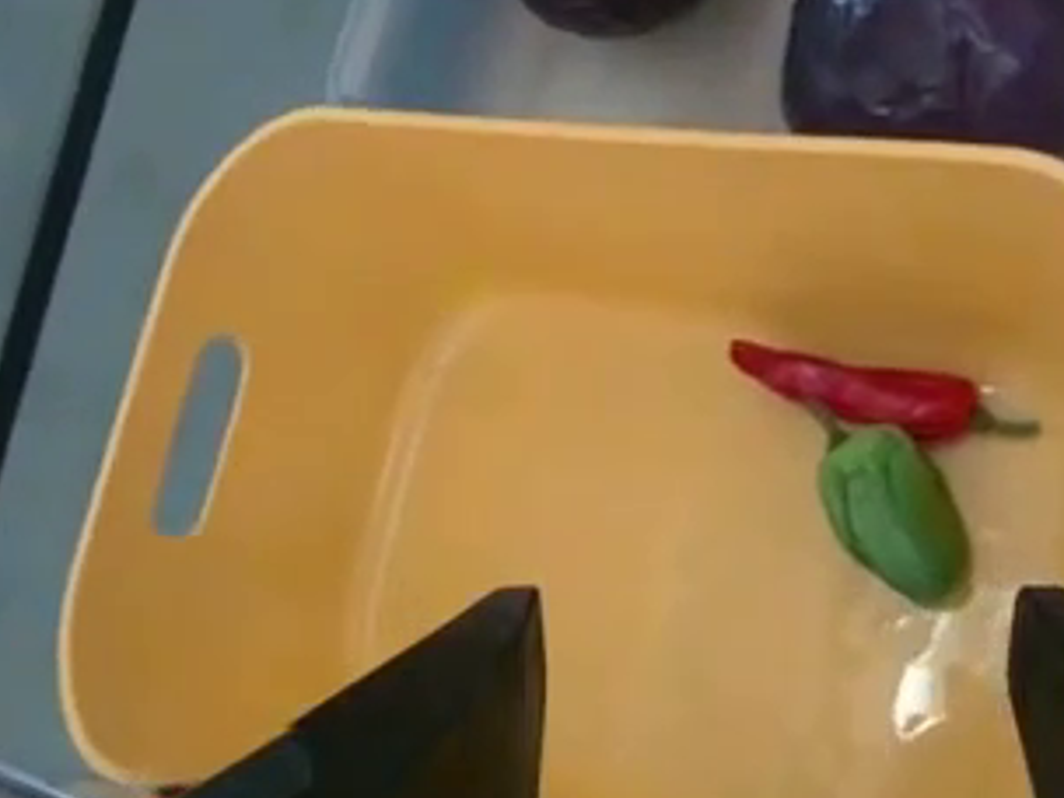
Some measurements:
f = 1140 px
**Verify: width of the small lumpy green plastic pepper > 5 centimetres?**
Nope

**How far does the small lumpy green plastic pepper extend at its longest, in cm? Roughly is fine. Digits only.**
4

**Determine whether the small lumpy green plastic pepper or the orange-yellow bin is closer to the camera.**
small lumpy green plastic pepper

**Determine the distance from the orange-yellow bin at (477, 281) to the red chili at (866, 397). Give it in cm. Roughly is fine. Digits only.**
11

